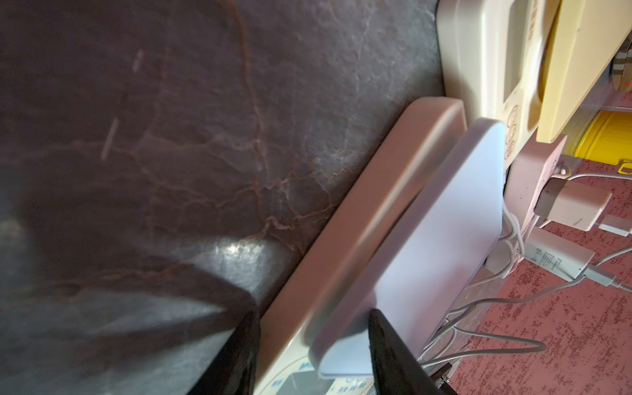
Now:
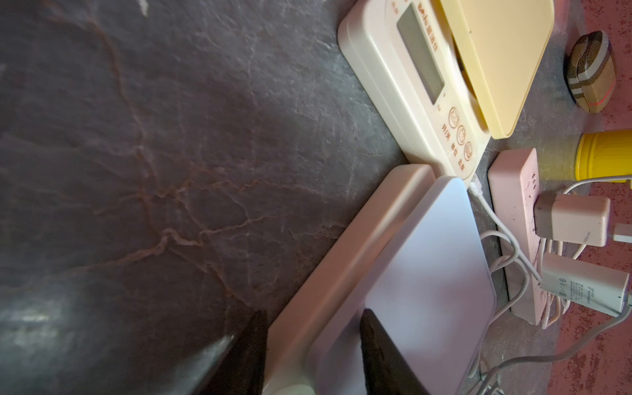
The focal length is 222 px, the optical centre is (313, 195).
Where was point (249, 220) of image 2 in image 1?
[331, 205]
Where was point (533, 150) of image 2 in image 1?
[563, 139]
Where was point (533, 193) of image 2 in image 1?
[547, 177]
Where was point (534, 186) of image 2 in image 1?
[550, 171]
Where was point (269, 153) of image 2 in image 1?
[358, 142]
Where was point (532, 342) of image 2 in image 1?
[488, 285]
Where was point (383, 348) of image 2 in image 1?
on the gripper
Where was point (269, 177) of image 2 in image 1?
[353, 166]
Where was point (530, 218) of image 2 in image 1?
[535, 199]
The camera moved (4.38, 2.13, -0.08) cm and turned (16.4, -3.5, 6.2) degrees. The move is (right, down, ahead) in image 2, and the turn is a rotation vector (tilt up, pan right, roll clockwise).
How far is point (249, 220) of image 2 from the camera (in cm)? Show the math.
Same point in image 1: (331, 205)
Lens distortion: small
Corrected for the turn = (331, 205) rotated by (-16.4, 3.5, -6.2) degrees = (351, 269)
Shift in x = 351 - 249 = 102 px
Pixels from centre = 351 - 313 = 38 px
Depth = (focal length · move right - pixels from centre · move ahead) / shift = (222 · 4.38 - 38 · (-0.08)) / 102 = (972.36 - (-3.04)) / 102 = 975.4 / 102 = 9.6 cm
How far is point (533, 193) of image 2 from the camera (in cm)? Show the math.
Same point in image 1: (547, 177)
Lens distortion: small
Corrected for the turn = (547, 177) rotated by (-16.4, 3.5, -6.2) degrees = (578, 214)
Shift in x = 578 - 533 = 45 px
Pixels from centre = 578 - 313 = 265 px
Depth = (focal length · move right - pixels from centre · move ahead) / shift = (222 · 4.38 - 265 · (-0.08)) / 45 = (972.36 - (-21.2)) / 45 = 993.56 / 45 = 22.1 cm
